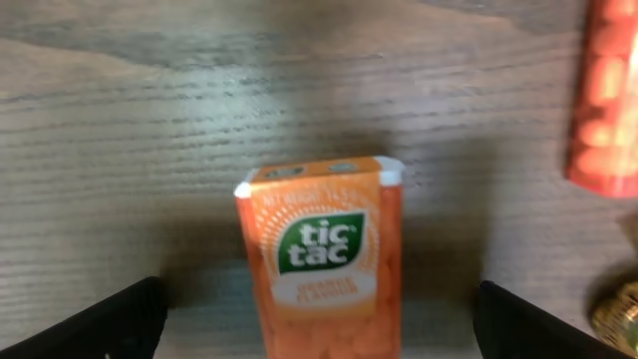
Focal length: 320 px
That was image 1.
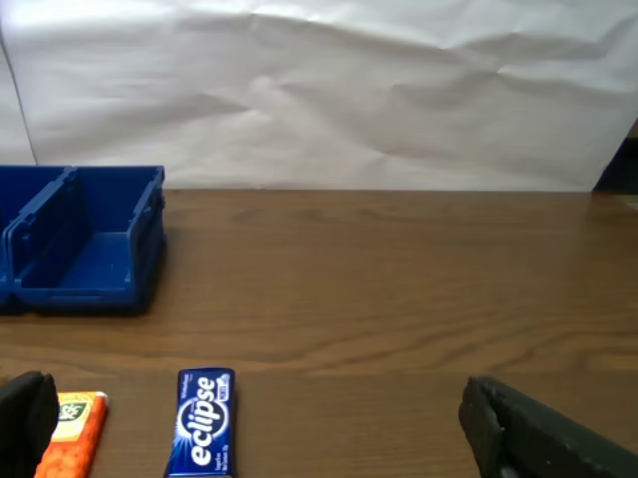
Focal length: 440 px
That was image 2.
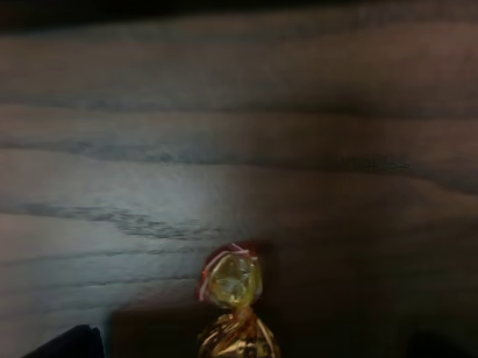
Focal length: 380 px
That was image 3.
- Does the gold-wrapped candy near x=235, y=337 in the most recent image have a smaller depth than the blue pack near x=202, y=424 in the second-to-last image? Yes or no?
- yes
